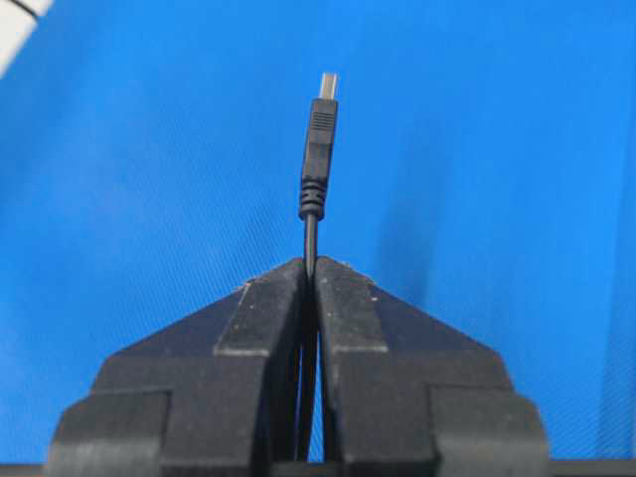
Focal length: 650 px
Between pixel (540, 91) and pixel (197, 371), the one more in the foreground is pixel (197, 371).
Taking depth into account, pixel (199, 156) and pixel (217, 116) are 0.018 m apart.
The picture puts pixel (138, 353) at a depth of 0.081 m.
